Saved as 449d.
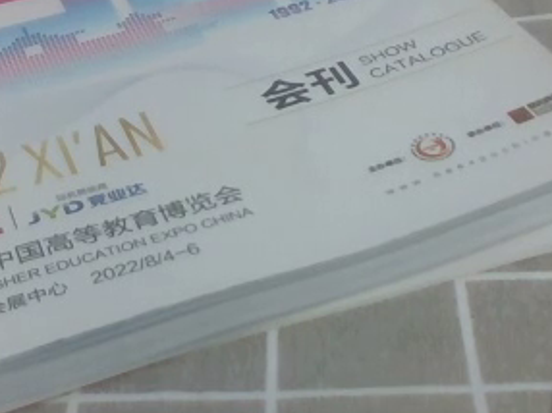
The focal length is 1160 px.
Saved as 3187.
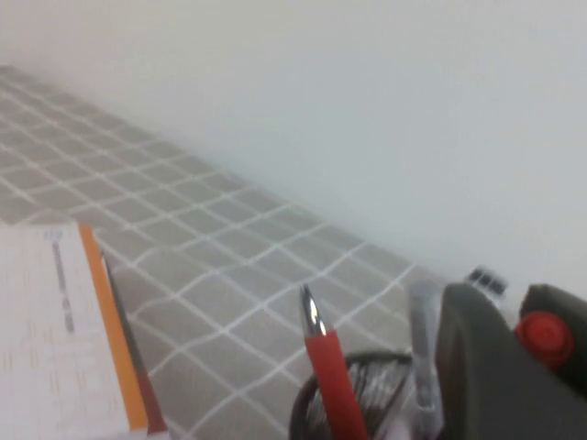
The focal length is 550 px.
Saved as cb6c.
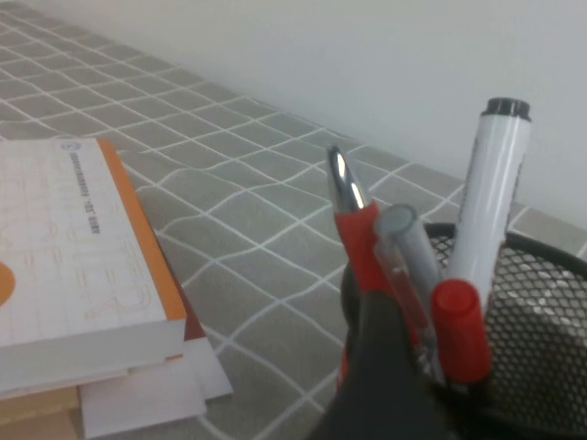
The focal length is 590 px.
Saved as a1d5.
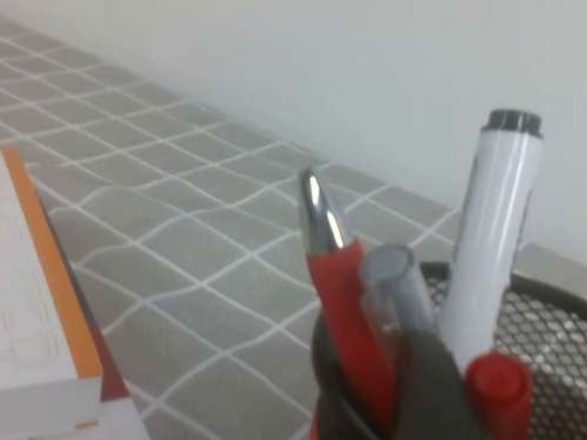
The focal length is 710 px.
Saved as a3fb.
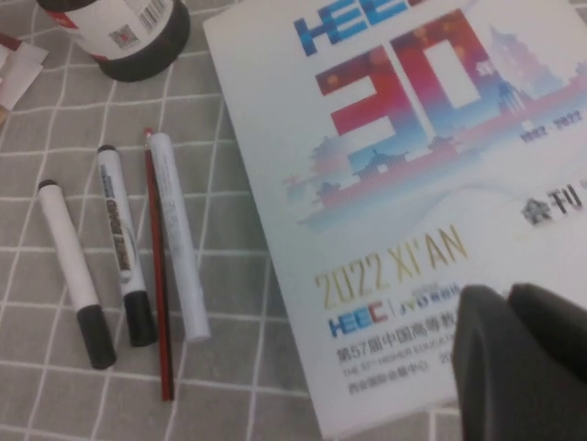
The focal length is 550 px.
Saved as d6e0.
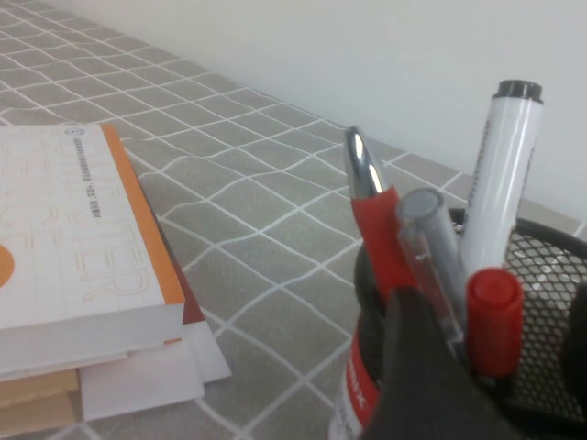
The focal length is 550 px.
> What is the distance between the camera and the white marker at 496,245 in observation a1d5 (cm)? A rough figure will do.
It's roughly 16 centimetres from the lens.
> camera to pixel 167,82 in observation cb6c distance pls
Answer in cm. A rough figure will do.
About 63 centimetres.
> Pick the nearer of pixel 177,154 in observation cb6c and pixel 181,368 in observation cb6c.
The nearer one is pixel 181,368 in observation cb6c.
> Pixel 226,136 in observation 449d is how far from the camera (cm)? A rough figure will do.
I'd estimate 33 centimetres.
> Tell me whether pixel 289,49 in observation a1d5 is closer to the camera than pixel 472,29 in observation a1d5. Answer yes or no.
no
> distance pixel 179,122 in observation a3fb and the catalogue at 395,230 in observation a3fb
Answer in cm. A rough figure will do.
Roughly 19 centimetres in a straight line.
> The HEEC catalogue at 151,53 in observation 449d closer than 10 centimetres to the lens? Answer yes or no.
no
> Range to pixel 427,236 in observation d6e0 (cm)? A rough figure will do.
Approximately 11 centimetres.
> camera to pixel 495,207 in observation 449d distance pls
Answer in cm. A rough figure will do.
The camera is 30 centimetres from pixel 495,207 in observation 449d.
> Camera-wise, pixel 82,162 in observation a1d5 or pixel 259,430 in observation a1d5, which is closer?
Going with pixel 259,430 in observation a1d5.
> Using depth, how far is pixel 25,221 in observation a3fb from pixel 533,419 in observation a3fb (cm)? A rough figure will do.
Estimated: 41 centimetres.
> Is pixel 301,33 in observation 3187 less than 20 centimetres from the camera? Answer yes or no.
no
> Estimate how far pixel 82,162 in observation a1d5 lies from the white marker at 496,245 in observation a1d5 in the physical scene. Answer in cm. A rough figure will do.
About 36 centimetres apart.
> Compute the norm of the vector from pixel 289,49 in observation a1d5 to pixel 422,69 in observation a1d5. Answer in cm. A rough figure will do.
~11 centimetres
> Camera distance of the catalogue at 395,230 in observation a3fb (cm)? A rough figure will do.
Roughly 30 centimetres from the viewpoint.
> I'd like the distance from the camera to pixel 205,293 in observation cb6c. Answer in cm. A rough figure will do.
Maybe 32 centimetres.
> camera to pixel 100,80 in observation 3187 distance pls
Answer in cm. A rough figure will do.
Pixel 100,80 in observation 3187 sits about 75 centimetres away.
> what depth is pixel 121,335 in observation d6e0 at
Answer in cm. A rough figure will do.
Looks like 22 centimetres.
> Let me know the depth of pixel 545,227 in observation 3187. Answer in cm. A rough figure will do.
Roughly 44 centimetres.
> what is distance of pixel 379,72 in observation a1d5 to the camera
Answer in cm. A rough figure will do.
51 centimetres or so.
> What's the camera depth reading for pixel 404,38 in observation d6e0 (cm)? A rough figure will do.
The camera is 48 centimetres from pixel 404,38 in observation d6e0.
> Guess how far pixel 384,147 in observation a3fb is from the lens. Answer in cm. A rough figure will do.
32 centimetres, roughly.
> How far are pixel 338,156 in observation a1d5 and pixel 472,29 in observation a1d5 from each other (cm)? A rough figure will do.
Around 14 centimetres, point to point.
